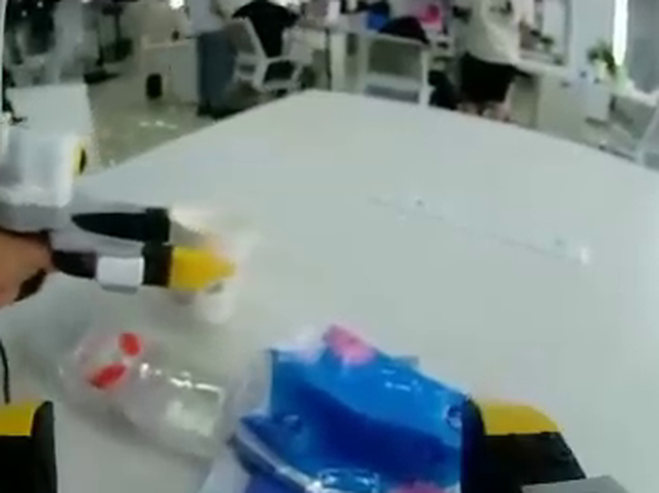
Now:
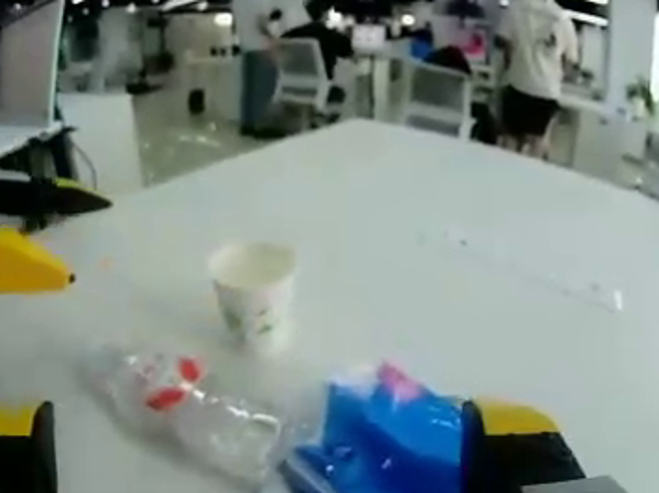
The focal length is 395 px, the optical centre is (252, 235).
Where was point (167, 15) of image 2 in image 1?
[122, 2]
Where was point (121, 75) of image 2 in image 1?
[78, 65]
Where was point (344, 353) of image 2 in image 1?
[295, 319]
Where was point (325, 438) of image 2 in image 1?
[272, 407]
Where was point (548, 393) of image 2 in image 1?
[514, 351]
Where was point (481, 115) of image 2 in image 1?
[440, 83]
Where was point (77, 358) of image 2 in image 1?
[30, 345]
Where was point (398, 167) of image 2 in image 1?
[351, 135]
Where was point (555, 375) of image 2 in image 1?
[521, 332]
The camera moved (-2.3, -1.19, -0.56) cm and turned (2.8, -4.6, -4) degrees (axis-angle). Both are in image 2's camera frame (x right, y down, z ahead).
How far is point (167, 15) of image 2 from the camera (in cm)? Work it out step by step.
Match in image 1: (122, 2)
Lens distortion: too large to triangulate
Depth ≈ 499.0 cm
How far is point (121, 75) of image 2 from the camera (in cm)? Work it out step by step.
Match in image 1: (78, 65)
Lens distortion: too large to triangulate
Depth ≈ 511.2 cm
